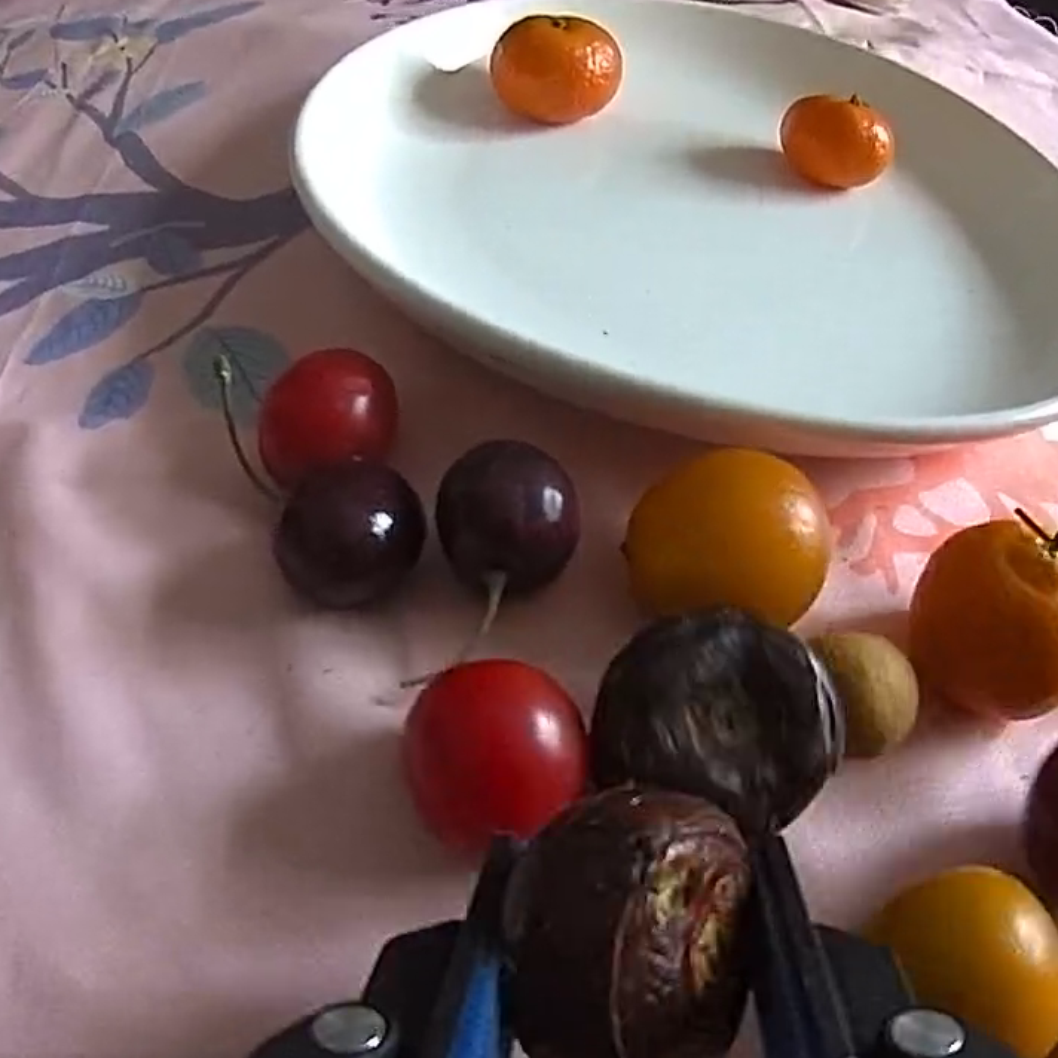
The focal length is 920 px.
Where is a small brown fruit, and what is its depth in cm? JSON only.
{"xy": [875, 685], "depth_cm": 15.7}
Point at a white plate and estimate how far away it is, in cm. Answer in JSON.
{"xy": [636, 263], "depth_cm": 23.7}
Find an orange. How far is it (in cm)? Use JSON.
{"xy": [1008, 599], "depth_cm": 15.8}
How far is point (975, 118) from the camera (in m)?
0.291
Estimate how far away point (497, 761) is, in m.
0.134
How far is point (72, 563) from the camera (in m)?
0.164
